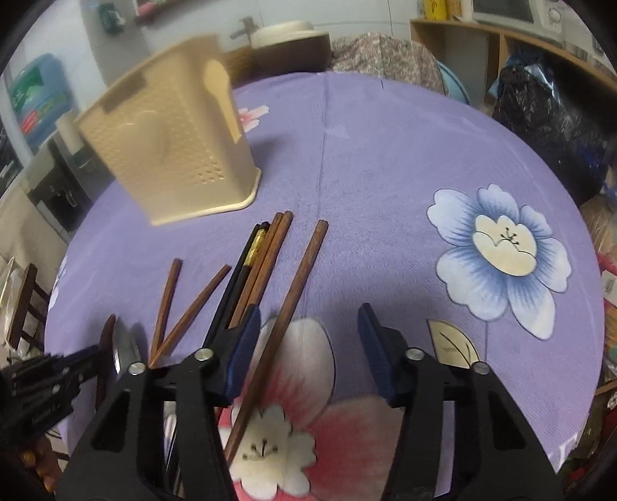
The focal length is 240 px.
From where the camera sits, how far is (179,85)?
111mm

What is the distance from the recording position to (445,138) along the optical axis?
0.22 metres

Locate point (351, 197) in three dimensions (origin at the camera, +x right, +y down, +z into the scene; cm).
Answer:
(3.4, -4.2, 19.0)

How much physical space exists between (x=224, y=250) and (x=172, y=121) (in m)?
0.11

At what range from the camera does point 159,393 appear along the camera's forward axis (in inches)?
2.38

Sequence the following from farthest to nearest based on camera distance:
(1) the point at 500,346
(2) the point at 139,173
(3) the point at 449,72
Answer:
(3) the point at 449,72 > (2) the point at 139,173 > (1) the point at 500,346

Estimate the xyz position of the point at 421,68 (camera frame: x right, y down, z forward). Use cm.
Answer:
(35.4, -56.6, 52.3)

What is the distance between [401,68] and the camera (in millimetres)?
530

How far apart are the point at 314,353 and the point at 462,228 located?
13.7 centimetres

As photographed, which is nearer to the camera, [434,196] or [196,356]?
[196,356]

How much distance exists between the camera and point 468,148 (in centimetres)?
20.5

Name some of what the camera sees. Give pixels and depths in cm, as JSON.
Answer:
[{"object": "holder", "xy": [173, 153], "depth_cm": 15.6}]

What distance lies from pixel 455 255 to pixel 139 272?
26.9cm

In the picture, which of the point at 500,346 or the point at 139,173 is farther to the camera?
the point at 139,173

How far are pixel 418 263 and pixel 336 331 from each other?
69mm

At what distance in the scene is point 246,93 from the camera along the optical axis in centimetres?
42.8

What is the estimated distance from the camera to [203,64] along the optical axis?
0.11 meters

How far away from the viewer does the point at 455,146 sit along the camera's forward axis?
21.1cm
